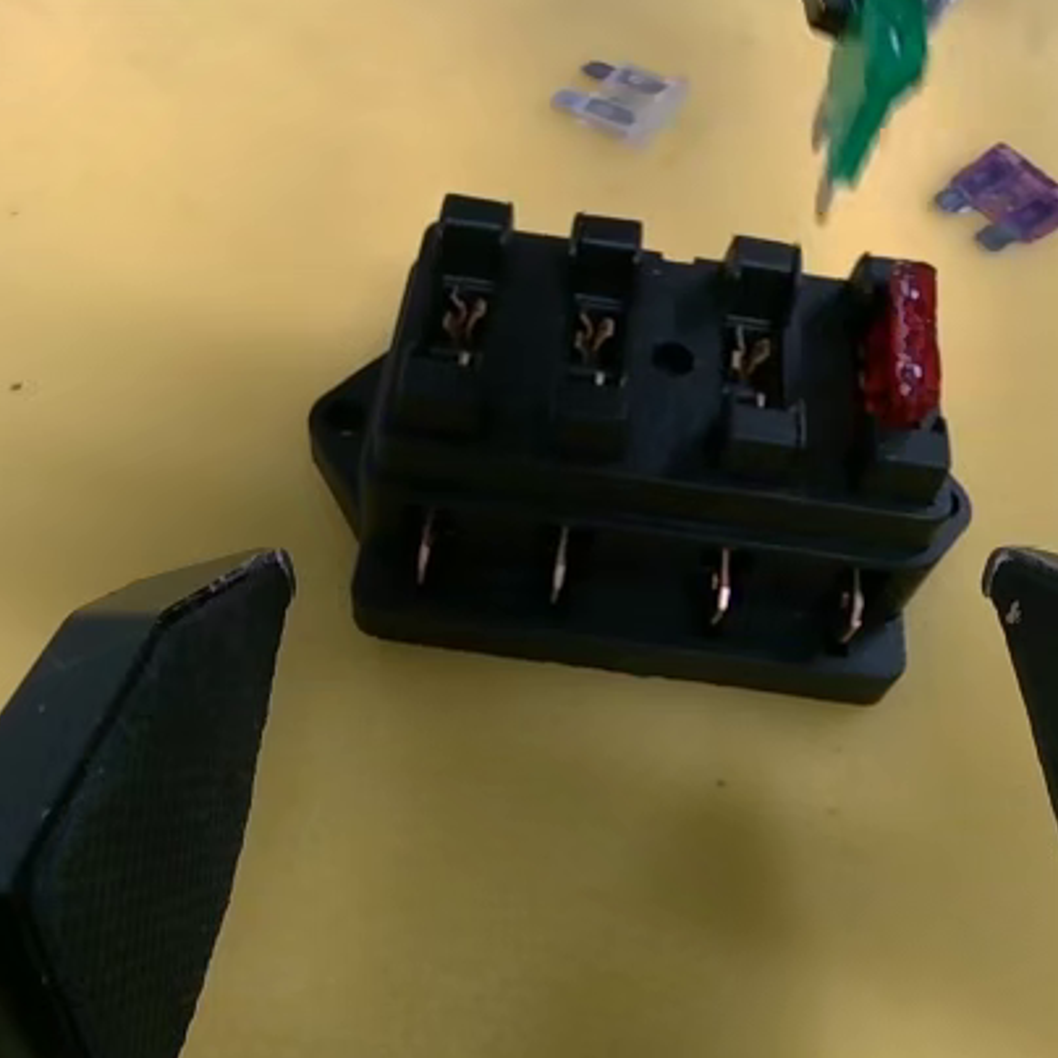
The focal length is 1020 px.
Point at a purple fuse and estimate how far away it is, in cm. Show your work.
Position in the image: (1009, 189)
Edge pixels: (968, 169), (1046, 234)
Size in pixels = √((1046 − 968)² + (234 − 169)²) = 102 px
True size ≈ 1.8 cm
Depth = focal length × true size / size in pixels = 1020 × 1.8 / 102 = 18.0 cm
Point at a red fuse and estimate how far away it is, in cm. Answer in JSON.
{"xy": [896, 344], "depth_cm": 11.4}
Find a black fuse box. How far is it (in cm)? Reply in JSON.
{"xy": [650, 441], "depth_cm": 11.3}
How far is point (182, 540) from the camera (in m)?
0.128
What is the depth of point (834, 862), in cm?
11.2
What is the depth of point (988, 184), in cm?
17.8
